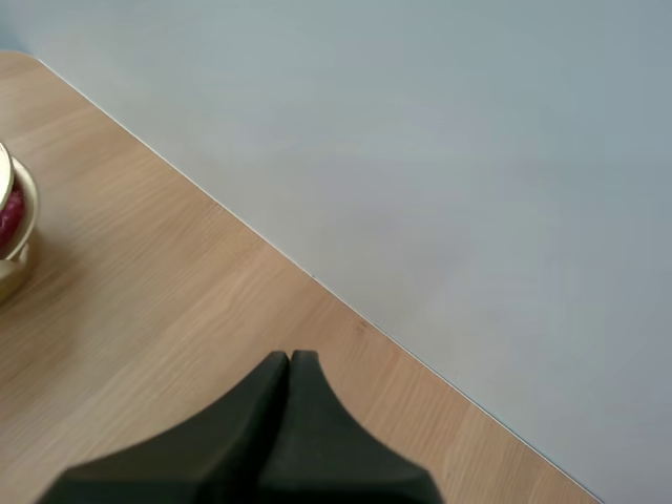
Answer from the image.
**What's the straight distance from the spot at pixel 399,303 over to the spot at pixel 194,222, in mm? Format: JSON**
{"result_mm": 234}

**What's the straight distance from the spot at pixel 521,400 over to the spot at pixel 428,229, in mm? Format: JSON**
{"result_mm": 187}

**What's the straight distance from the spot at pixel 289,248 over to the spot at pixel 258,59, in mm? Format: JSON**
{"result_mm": 197}

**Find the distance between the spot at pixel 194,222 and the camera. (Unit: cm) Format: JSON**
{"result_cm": 43.6}

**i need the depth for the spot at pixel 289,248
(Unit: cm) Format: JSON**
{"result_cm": 42.7}

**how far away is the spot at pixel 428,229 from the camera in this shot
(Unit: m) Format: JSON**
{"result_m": 0.287}

